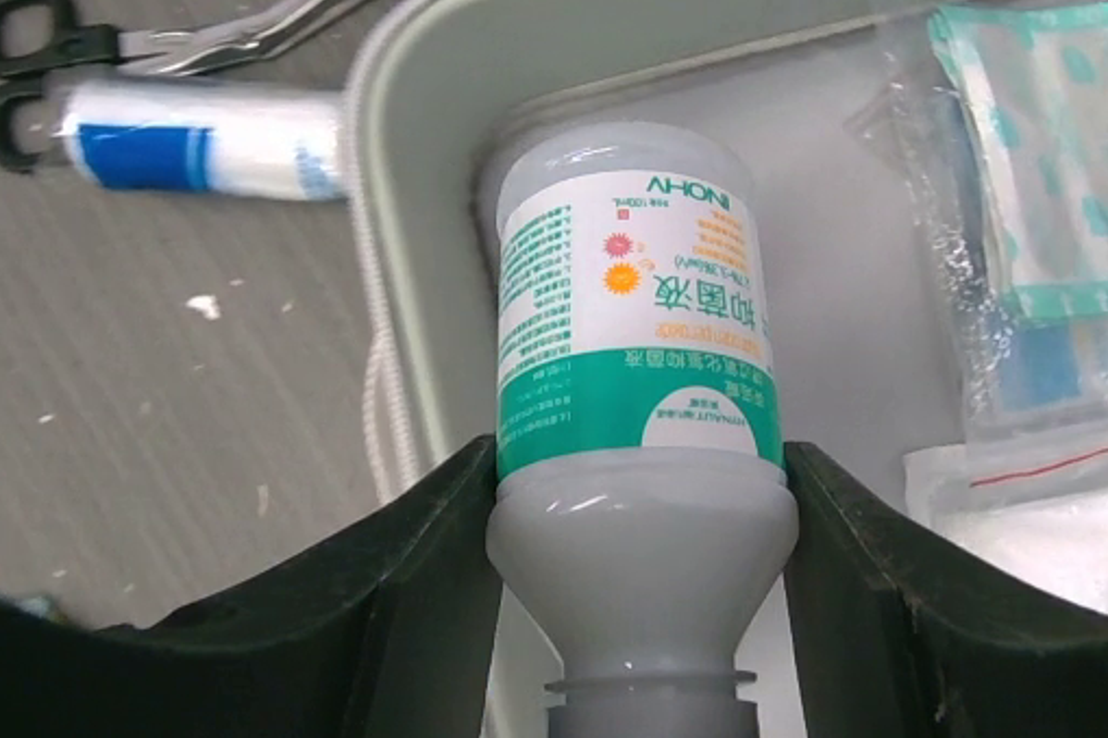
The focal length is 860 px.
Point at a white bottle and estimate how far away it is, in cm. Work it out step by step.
Location: (647, 519)
Opposite edges: (501, 481), (784, 481)
Size in pixels = 784 - 501 = 283 px
Physical size ~ 3.8 cm
Depth = focal length * physical size / size in pixels = 860 * 3.8 / 283 = 11.5 cm
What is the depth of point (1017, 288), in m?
0.214
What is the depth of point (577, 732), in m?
0.105
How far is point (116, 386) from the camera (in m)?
0.267
